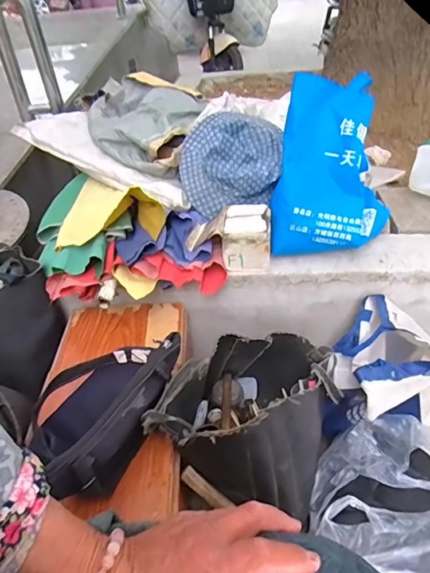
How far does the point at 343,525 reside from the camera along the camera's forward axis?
0.656m

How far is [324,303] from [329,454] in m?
0.310

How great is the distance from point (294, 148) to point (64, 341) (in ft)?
2.005

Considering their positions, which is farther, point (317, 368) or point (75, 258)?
point (75, 258)

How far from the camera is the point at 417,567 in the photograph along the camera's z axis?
606 mm

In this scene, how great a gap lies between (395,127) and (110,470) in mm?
1390

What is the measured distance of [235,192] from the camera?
3.075 ft

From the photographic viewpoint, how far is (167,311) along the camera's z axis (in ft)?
3.066

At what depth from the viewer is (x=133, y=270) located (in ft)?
2.768

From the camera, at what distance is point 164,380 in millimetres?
688

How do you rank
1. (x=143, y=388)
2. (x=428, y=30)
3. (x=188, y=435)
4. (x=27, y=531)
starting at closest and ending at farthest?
(x=27, y=531)
(x=188, y=435)
(x=143, y=388)
(x=428, y=30)

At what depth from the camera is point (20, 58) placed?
1619mm

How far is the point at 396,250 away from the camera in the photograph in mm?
898

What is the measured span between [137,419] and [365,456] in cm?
38.8

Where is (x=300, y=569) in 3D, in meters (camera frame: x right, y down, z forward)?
(0.055, 0.184, 0.277)

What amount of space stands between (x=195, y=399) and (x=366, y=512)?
322 millimetres

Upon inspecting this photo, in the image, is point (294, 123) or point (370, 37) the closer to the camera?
point (294, 123)

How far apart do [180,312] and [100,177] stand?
430mm

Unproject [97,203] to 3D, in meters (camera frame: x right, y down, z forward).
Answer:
(-0.291, -0.207, 1.053)

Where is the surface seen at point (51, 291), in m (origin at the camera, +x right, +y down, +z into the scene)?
(-0.349, 0.012, 0.910)

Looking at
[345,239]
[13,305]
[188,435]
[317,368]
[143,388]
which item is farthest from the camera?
[13,305]

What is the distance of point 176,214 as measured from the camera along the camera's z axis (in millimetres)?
911
